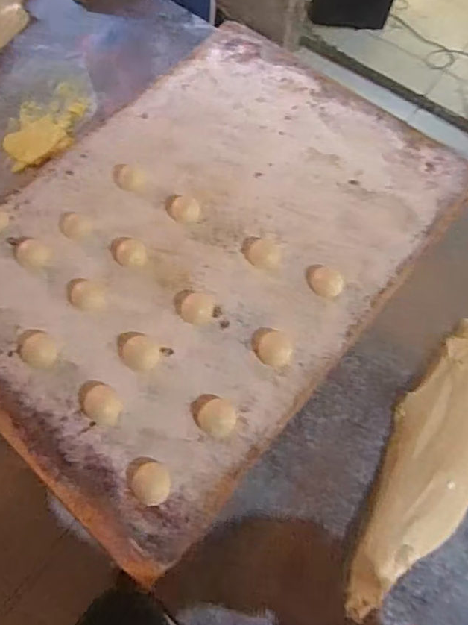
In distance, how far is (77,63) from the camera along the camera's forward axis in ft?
2.44

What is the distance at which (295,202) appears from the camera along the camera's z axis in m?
0.63

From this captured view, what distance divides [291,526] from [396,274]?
297 mm

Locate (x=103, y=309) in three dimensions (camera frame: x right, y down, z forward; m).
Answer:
(-0.146, -0.006, 0.551)

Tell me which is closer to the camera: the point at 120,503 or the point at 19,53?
the point at 120,503

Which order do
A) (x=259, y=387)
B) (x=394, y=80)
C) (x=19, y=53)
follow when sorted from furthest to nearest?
(x=394, y=80) > (x=19, y=53) > (x=259, y=387)

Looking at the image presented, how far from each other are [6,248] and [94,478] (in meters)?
0.28

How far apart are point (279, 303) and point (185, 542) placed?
0.26 meters

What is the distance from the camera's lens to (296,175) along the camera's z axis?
641mm

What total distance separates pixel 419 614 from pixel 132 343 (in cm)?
37.2

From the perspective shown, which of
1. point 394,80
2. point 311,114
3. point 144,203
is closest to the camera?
point 144,203

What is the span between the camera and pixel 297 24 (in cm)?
194.6

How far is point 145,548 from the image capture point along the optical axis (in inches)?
18.59

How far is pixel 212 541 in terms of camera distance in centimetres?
52.2

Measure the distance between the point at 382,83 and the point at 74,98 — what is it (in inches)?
67.53

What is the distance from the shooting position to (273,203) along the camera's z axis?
2.053ft

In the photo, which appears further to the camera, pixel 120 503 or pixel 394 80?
pixel 394 80

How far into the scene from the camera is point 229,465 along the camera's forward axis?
506mm

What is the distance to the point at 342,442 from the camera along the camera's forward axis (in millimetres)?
570

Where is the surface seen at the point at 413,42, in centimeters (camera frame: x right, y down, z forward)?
(73.4, -112.6, 206.1)

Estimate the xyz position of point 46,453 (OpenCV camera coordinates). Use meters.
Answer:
(-0.185, 0.136, 0.495)

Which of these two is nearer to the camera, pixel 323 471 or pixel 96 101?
pixel 323 471

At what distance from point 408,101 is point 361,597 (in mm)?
1991
